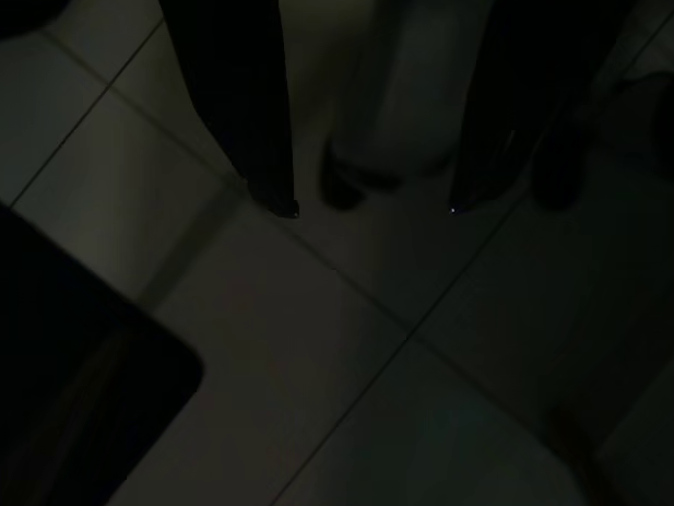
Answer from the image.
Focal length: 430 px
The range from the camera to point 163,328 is 67 cm.
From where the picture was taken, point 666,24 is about 66 cm away.
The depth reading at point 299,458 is 69 cm.
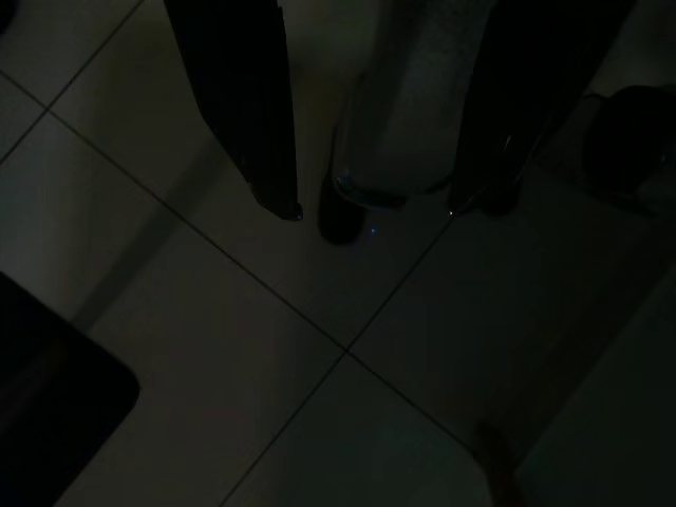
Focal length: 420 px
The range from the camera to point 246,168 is 9 cm.
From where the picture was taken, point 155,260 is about 65 cm away.
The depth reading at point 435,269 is 67 cm.
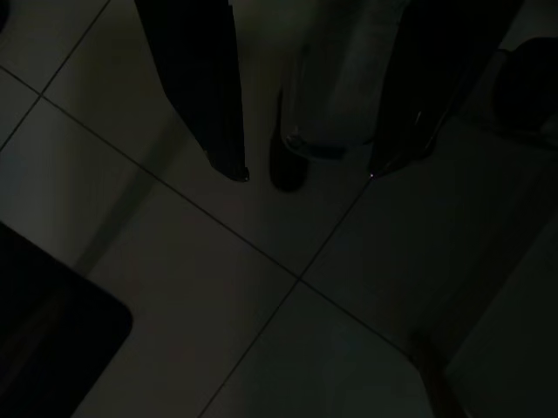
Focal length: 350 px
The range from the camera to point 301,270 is 67 cm.
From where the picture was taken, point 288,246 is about 67 cm away.
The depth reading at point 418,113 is 8 cm.
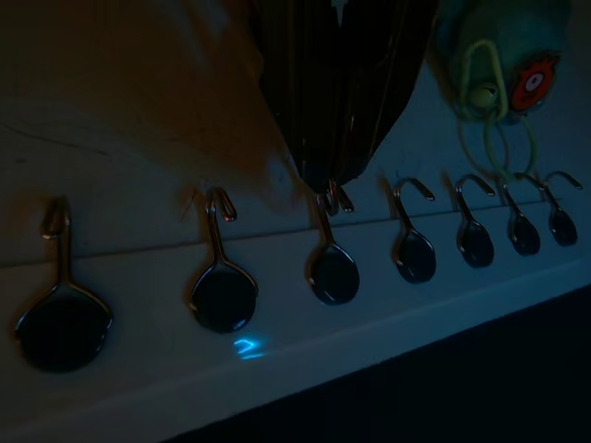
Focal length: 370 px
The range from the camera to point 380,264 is 13 cm.
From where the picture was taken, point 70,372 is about 9 cm away.
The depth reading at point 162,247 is 10 cm.
